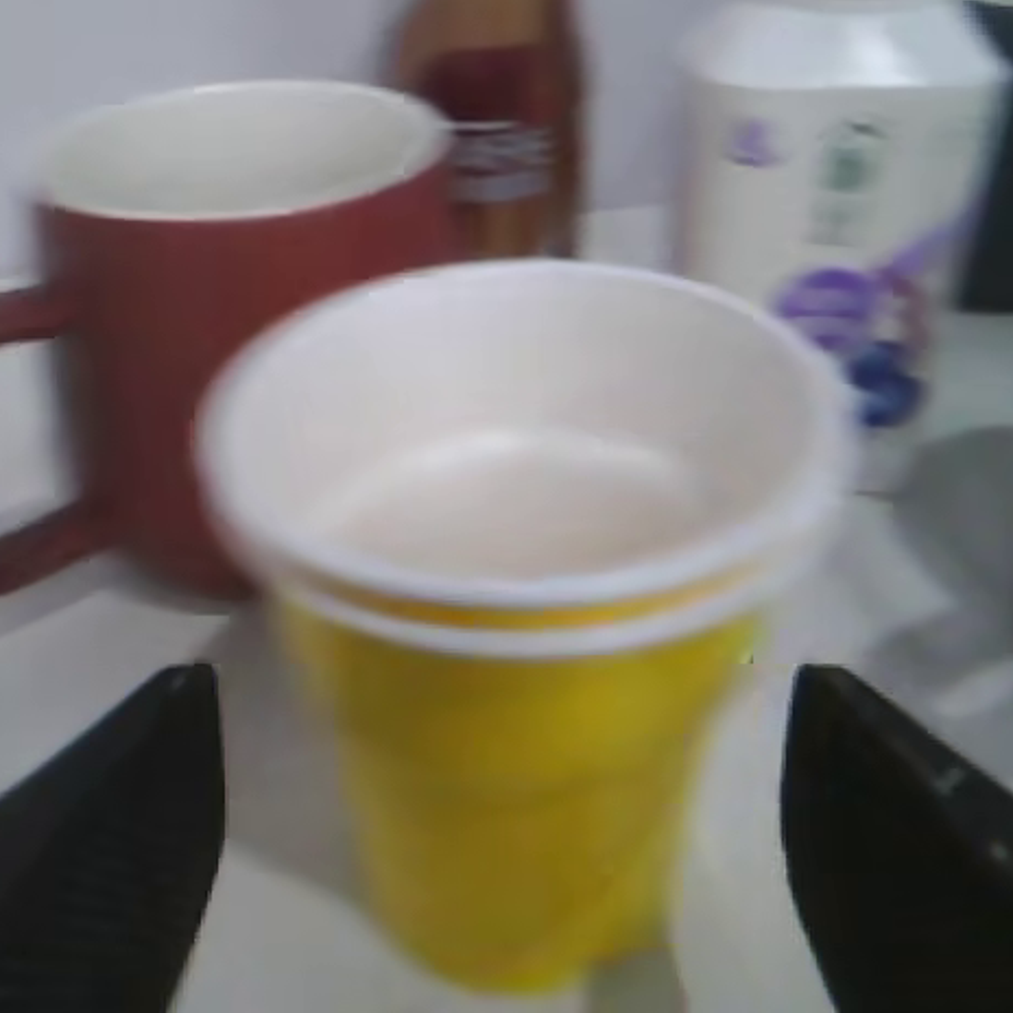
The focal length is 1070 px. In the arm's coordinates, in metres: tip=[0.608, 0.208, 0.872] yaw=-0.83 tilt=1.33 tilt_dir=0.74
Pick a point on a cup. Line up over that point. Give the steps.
Cup: pixel (518, 623)
Spot straight below the gripper: (494, 839)
Gap right in the image ≈ 0.002 m
Gap up in the image ≈ -0.007 m (measured in the arm's xy plane; from this camera angle, the point appears above the landing spot)
Image right, in the arm's axes = (cos(yaw), sin(yaw)) = (cos(-0.83), sin(-0.83)) = (0.675, -0.738)
Image up, in the arm's axes = (-sin(yaw), cos(yaw)) = (0.738, 0.675)
Move = gap right × image right + gap up × image up = 0.002 × (0.675, -0.738) + (-0.007) × (0.738, 0.675) = (-0.004, -0.006) m
New position = tip + move = (0.608, 0.208) + (-0.004, -0.006) = (0.604, 0.202) m
Length of the move = √((-0.004)² + (-0.006)²) = 0.007 m
Lined up to begin with (within 0.02 m)? 0.007 < 0.02, so yes
